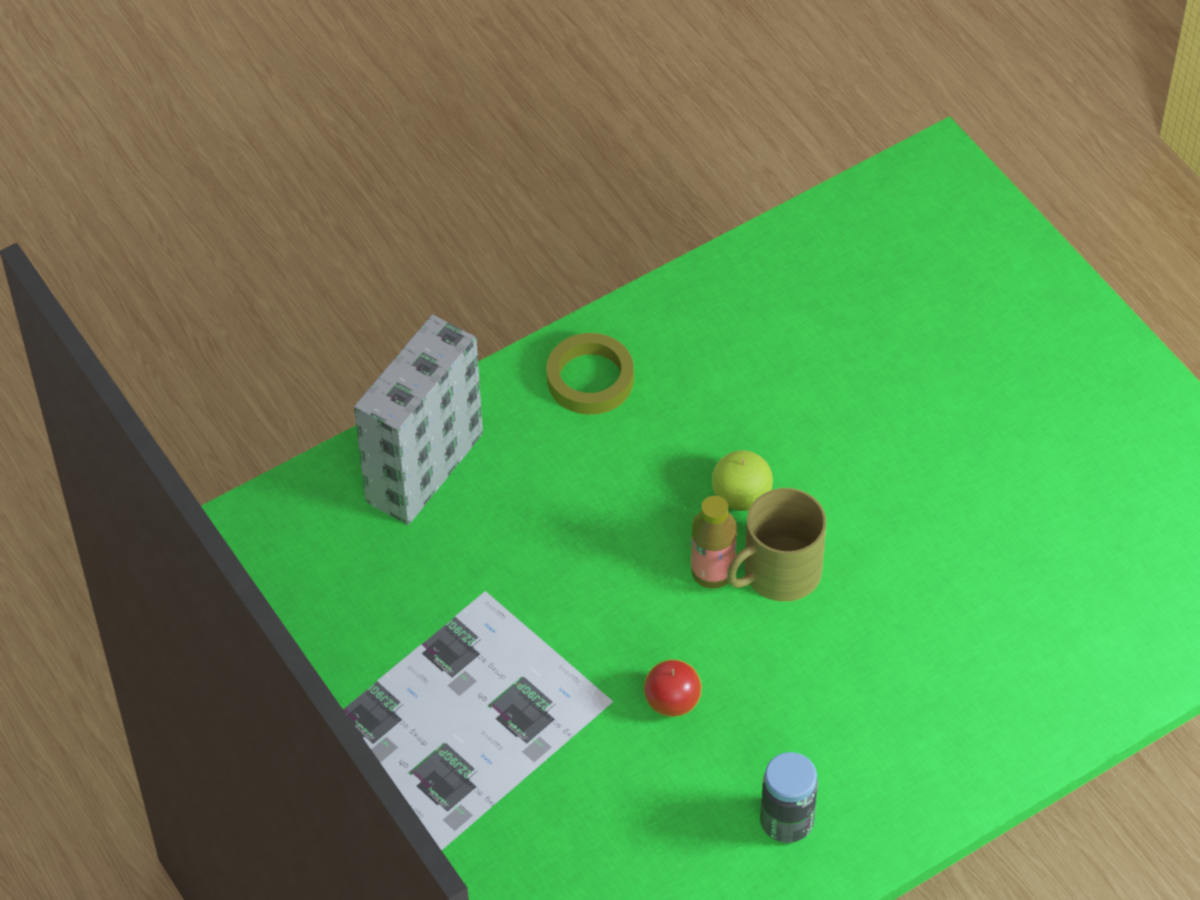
<question>Now find how far the spot at pixel column 516, row 754 is from the jar @ column 788, row 797. Use meters. A rough figure will do. Tell me briefly.</question>
<answer>~0.3 m</answer>
<question>I'd like to know how much farther the spot at pixel column 54, row 617 is than the spot at pixel column 391, row 755 from where the camera is. Use meters. A rough figure will do. Tell me briefly.</question>
<answer>Roughly 1.0 m farther from the camera.</answer>
<question>Less than 5 m from the camera: is that where the box @ column 419, row 419 is? True or false?</question>
<answer>True.</answer>
<question>Distance of the jar @ column 788, row 797 from the lens? Use meters. A rough figure will do. Answer in a sentence.</question>
<answer>The jar @ column 788, row 797 sits about 3.5 m away.</answer>
<question>From where the camera sits, does the spot at pixel column 801, row 777 lie nearer than the spot at pixel column 333, row 7? True or false?</question>
<answer>True.</answer>
<question>Estimate the distance from the camera to the spot at pixel column 516, row 754. Use meters. A rough figure will do. Tell me briefly.</question>
<answer>Depth: 3.6 m.</answer>
<question>Give me the direct distance from the spot at pixel column 333, row 7 to the box @ column 419, row 419. Use meters. A rough figure will do. Tell me briefly.</question>
<answer>Straight line: 1.8 m.</answer>
<question>Which is farther from the spot the photo was taken from, the spot at pixel column 623, row 94 or the spot at pixel column 415, row 782? Answer in a sentence.</question>
<answer>The more distant is the spot at pixel column 623, row 94.</answer>
